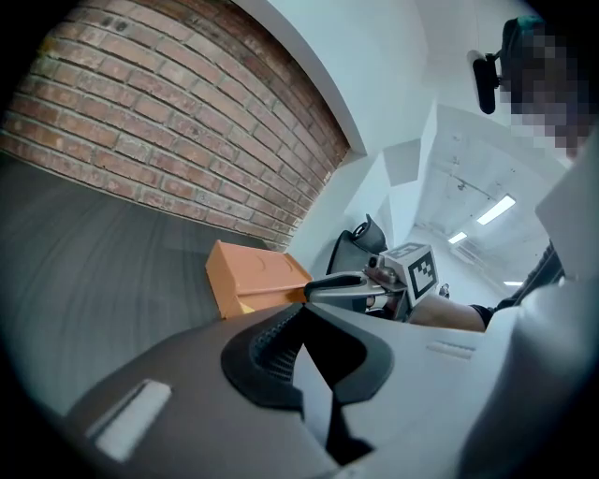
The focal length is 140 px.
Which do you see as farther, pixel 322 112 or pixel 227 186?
pixel 322 112

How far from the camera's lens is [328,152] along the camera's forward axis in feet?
2.122

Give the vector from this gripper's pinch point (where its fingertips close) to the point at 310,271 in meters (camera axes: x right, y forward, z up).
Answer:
(0.041, 0.626, -0.127)

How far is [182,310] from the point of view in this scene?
0.574 feet

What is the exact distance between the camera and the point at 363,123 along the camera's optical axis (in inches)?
19.68

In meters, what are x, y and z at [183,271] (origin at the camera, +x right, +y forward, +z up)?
(-0.243, 0.240, -0.071)

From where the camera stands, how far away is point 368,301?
17.0 cm

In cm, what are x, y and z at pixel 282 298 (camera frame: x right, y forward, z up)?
(-4.9, 34.4, -15.7)

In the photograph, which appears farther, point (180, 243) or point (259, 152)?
point (259, 152)

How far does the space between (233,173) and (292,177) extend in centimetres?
25.9

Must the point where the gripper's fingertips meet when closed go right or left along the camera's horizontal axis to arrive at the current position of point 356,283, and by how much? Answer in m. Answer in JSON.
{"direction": "right", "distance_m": 0.084}

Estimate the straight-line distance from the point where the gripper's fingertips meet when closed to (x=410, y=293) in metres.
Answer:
0.135

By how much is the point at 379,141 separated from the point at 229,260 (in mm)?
859

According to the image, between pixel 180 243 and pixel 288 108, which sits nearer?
pixel 180 243

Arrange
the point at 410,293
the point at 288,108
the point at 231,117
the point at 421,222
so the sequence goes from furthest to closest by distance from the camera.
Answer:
the point at 421,222, the point at 288,108, the point at 231,117, the point at 410,293

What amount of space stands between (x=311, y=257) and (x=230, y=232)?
0.404 m

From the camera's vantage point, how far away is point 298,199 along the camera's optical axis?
693 mm

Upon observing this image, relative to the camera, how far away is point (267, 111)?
1.259ft

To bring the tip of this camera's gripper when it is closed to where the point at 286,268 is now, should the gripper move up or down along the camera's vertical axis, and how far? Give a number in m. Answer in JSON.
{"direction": "down", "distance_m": 0.032}

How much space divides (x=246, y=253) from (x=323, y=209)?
51.9cm

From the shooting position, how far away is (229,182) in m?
0.450

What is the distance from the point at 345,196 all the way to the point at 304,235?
29.6cm

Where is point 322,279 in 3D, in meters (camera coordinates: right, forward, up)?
(0.034, 0.220, -0.067)

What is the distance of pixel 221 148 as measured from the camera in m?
0.370

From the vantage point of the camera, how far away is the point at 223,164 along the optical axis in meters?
0.402

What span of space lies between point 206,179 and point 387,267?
0.537 m

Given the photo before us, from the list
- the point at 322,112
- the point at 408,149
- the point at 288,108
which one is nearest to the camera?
the point at 288,108
